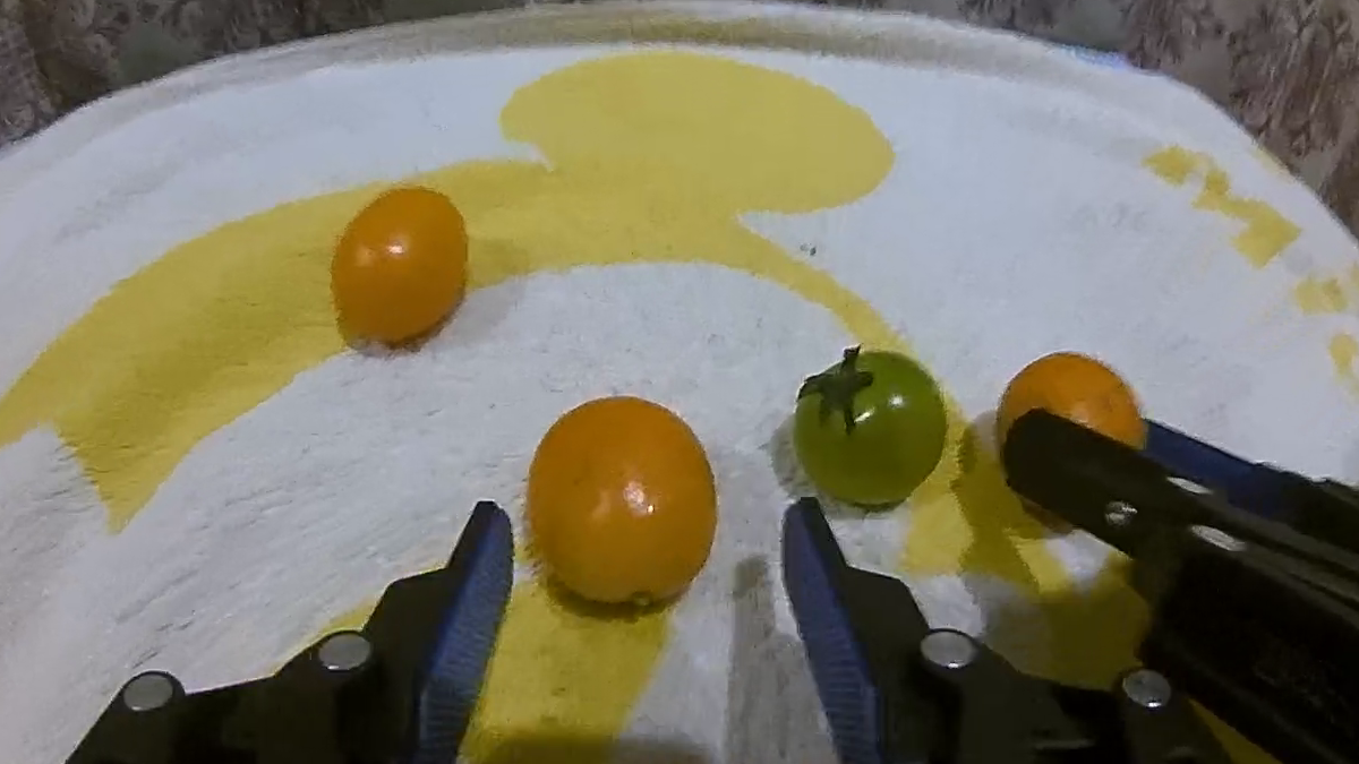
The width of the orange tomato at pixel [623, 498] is 37 mm.
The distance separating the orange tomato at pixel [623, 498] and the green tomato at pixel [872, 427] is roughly 54 mm.
